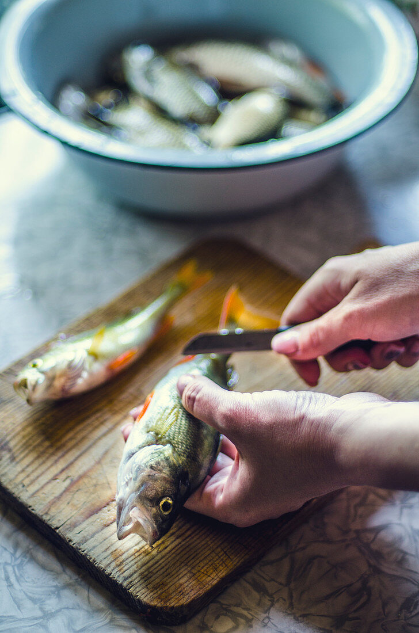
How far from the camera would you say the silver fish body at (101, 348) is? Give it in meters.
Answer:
Close to 0.654 meters.
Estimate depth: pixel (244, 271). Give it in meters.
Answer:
0.752 meters or so.
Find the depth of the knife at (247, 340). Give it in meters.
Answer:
Around 0.634 meters.
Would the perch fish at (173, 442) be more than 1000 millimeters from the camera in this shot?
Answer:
No.
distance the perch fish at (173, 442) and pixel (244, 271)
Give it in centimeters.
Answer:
About 23.9 centimeters apart.
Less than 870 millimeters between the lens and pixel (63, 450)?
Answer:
Yes.
